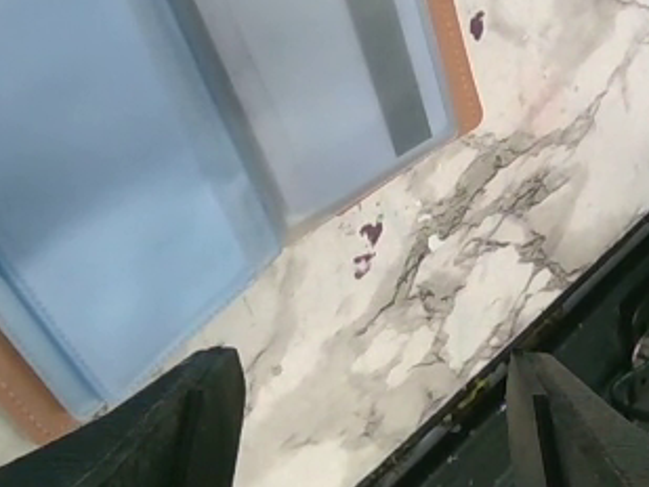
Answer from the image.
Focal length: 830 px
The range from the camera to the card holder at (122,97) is 0.185 m.
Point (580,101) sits 0.336 m from the camera.
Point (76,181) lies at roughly 0.182 m from the camera.
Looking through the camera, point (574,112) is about 0.335 m away.
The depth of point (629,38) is 0.349 m.
